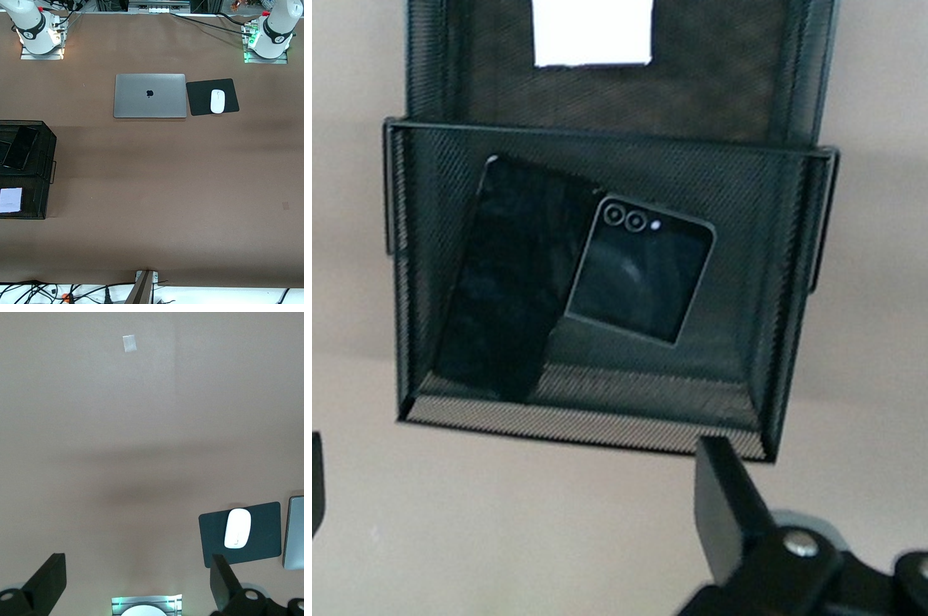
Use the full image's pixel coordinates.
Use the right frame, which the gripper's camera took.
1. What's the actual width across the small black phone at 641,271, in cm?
Something like 7.0 centimeters.
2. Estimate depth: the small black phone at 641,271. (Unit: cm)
The camera is 39.0 centimeters from the small black phone at 641,271.
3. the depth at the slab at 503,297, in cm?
It's 41.0 centimeters away.
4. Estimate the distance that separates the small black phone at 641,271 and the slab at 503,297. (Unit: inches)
About 3.5 inches, straight-line.
